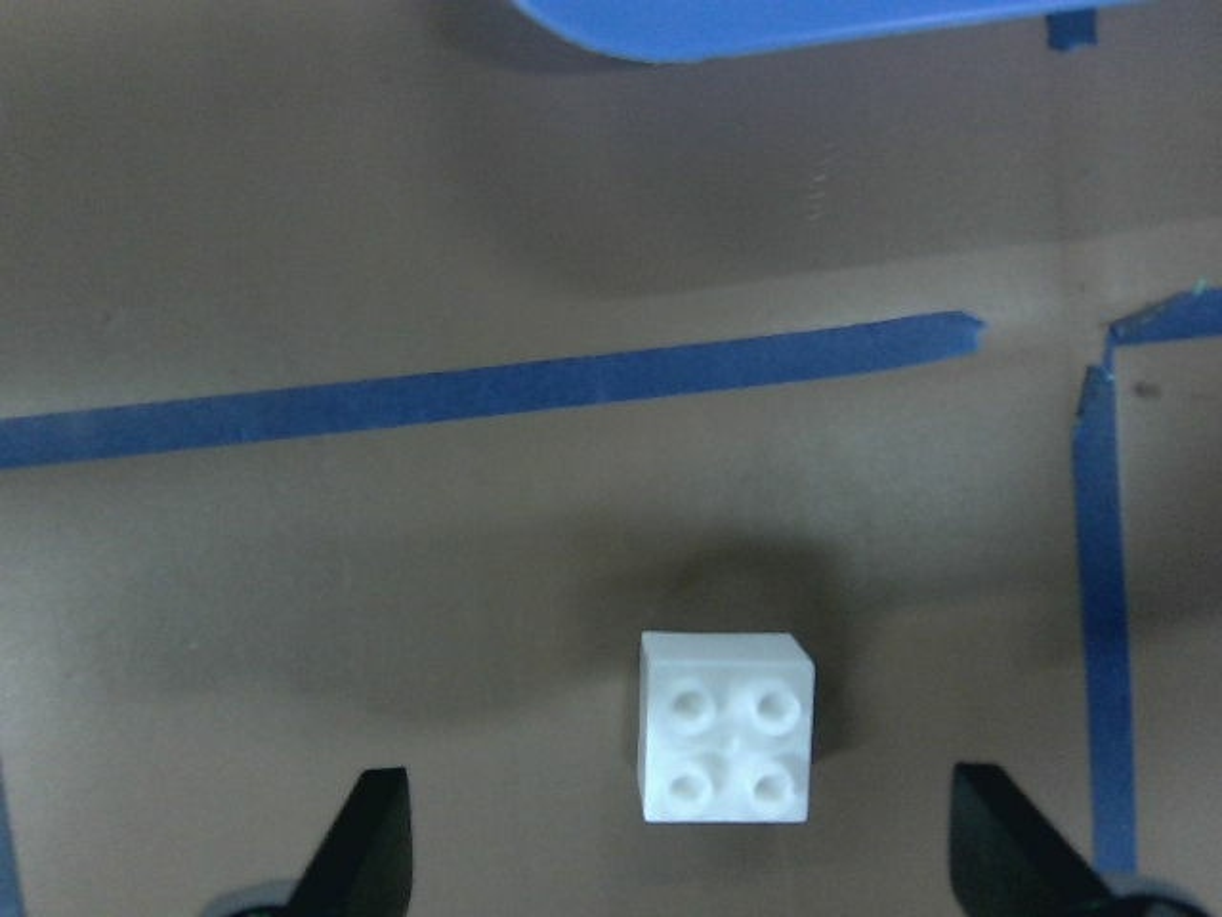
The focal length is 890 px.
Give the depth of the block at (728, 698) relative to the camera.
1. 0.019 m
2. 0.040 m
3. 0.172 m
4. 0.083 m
3.
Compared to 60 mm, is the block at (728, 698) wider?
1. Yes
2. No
2.
